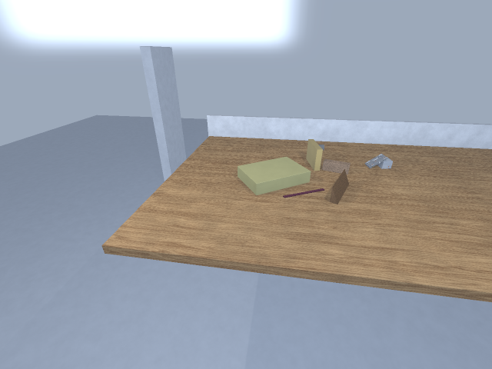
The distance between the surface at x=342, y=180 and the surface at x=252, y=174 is 12.0 inches.
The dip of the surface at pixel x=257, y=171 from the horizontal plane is 0°.
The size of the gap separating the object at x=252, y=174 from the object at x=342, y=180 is 3.9 inches.
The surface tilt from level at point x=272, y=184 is 89°.
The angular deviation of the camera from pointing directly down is 62°.
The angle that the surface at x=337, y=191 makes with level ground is 66°.
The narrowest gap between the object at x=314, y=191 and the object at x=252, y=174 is 1.7 inches.
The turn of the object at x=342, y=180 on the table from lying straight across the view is 57°.
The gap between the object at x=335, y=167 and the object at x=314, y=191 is 6.2 inches.
